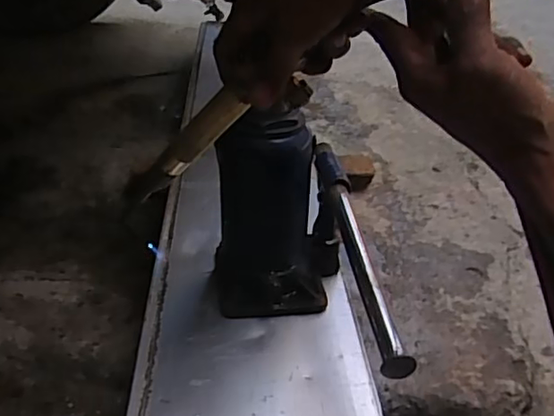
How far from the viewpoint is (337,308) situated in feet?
1.991

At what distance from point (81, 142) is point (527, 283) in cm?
84.1

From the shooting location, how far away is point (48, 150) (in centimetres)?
108.7

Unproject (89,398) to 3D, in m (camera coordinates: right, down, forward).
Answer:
(-0.218, 0.221, 0.654)

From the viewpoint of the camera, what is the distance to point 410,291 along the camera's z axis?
29.67 inches

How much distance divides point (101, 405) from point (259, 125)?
0.381 m

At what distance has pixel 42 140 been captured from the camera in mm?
1134

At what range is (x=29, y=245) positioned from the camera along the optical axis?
2.778 ft

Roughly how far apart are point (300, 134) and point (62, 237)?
0.501 m

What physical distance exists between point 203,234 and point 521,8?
1.585m

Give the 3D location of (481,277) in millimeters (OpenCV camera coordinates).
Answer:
(272, 92, 772)

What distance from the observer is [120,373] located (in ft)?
2.169

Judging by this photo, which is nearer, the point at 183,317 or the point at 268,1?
the point at 268,1

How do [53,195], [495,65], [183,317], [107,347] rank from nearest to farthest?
[495,65]
[183,317]
[107,347]
[53,195]

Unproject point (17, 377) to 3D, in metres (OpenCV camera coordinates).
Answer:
(-0.315, 0.206, 0.676)

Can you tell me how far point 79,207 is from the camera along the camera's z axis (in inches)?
36.81

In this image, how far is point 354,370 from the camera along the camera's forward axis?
53.6 centimetres

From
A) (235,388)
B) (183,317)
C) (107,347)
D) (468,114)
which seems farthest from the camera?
(107,347)

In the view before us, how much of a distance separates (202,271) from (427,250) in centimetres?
34.9

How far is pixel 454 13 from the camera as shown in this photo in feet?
1.066

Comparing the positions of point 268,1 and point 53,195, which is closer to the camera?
point 268,1

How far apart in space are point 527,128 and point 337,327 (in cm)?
32.0
